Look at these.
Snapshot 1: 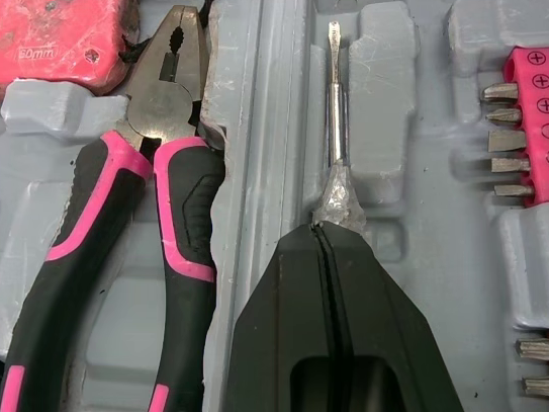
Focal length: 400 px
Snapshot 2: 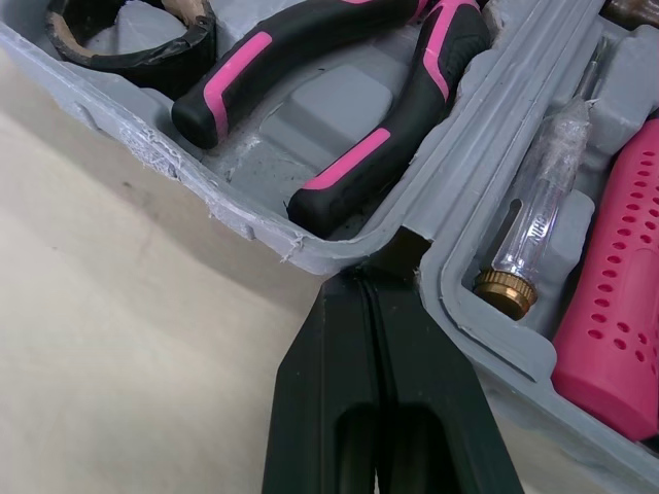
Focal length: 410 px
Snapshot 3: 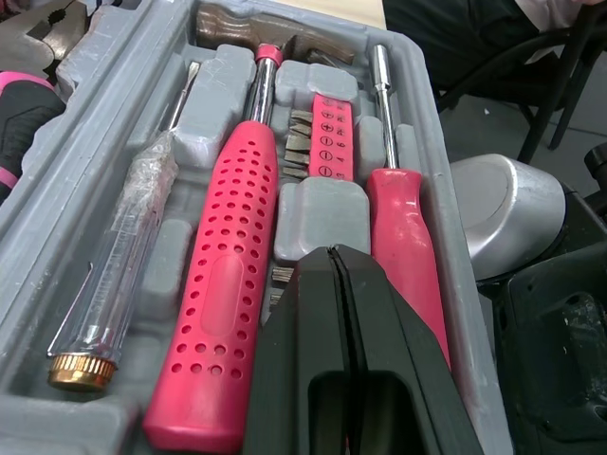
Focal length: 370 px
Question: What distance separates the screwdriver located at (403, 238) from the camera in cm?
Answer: Close to 11.2 centimetres.

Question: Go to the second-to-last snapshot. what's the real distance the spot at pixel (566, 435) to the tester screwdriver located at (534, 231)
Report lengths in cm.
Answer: Approximately 4.6 centimetres.

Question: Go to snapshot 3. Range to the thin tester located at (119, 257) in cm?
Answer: 9.6 centimetres or so.

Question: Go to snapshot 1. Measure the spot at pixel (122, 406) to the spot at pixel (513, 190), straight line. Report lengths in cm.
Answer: Approximately 11.4 centimetres.

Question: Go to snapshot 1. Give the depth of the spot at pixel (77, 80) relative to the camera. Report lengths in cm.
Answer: The depth is 13.8 centimetres.

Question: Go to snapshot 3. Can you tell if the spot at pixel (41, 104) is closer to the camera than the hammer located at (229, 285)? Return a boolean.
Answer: false

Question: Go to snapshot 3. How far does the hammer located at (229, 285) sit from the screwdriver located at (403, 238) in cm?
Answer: Straight line: 5.3 centimetres.

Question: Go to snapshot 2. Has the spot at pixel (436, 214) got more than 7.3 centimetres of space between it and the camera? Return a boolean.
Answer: true

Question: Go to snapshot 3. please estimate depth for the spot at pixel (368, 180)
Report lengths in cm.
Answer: Looks like 13.1 centimetres.

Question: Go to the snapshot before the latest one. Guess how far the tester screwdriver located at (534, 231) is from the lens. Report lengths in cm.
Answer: It's about 9.9 centimetres away.

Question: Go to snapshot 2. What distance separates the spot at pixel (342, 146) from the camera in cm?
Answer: Maybe 10.5 centimetres.

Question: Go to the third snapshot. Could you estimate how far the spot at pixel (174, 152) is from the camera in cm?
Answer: Roughly 11.9 centimetres from the viewpoint.

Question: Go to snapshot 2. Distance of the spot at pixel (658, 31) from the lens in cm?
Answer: Roughly 15.0 centimetres.

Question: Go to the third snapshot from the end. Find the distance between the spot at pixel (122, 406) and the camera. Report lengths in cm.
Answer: Approximately 10.3 centimetres.

